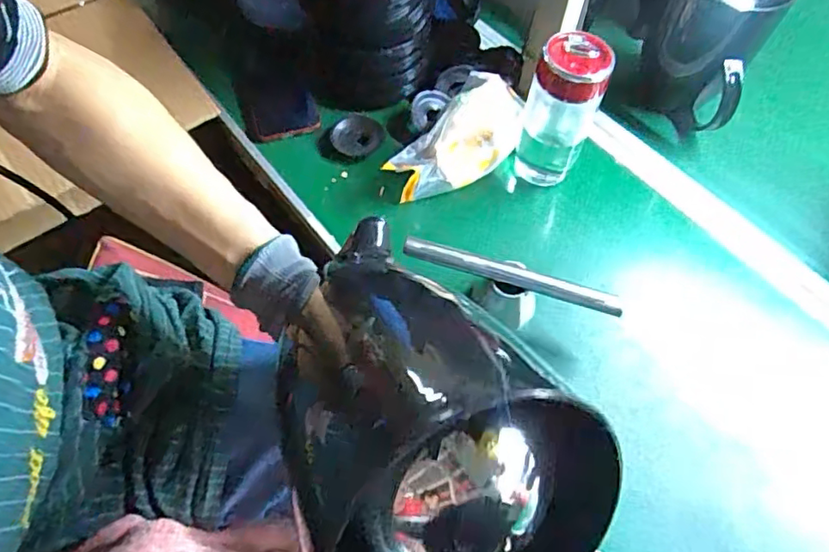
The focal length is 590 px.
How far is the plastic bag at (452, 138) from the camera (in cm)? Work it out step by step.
Endpoints: (512, 88), (400, 203)
Real span ~ 18.3 cm
Apparent span = sqrt((512 - 400)**2 + (203 - 88)**2) = 161 px
Depth = focal length * real span / apparent span = 590 * 18.3 / 161 = 67.1 cm
